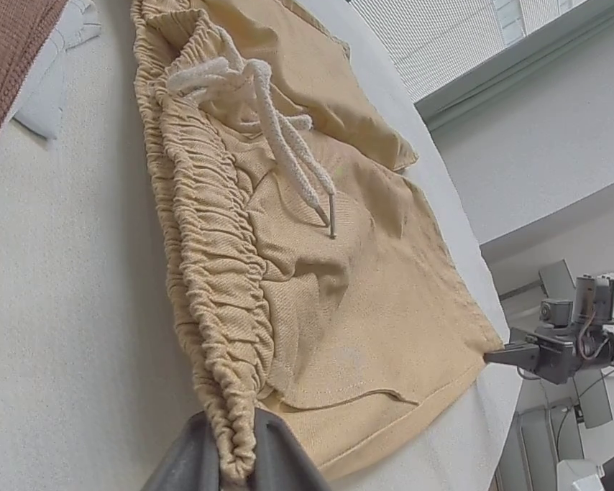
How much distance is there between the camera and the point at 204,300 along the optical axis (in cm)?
9.3

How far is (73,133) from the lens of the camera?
11.2 centimetres

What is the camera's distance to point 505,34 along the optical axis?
1.769 m

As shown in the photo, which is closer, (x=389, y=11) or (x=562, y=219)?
(x=389, y=11)

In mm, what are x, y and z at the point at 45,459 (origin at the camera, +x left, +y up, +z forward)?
(62, -55, 70)

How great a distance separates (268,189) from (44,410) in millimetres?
110

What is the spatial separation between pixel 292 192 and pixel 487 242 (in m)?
2.091

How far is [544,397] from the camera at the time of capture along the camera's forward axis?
7.597 ft

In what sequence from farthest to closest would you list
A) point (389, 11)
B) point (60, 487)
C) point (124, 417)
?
point (389, 11)
point (124, 417)
point (60, 487)

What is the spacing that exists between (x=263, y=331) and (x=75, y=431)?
59 millimetres

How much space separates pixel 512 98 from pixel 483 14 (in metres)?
0.510

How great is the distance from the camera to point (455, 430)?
13.44 inches

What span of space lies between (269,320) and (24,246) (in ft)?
0.249

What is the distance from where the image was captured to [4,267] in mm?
78

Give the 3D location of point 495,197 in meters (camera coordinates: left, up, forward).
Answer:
(-1.039, 0.249, 1.984)

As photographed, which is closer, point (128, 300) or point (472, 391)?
point (128, 300)

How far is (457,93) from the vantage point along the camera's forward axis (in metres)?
1.947

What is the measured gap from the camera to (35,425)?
72 mm

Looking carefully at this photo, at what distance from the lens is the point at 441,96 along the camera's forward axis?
1982mm

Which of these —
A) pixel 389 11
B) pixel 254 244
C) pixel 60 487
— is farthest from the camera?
pixel 389 11

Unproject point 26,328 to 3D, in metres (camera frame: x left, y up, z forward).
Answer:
(0.072, -0.023, 0.079)

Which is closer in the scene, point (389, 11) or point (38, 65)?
point (38, 65)

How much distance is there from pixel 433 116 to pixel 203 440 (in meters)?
2.261
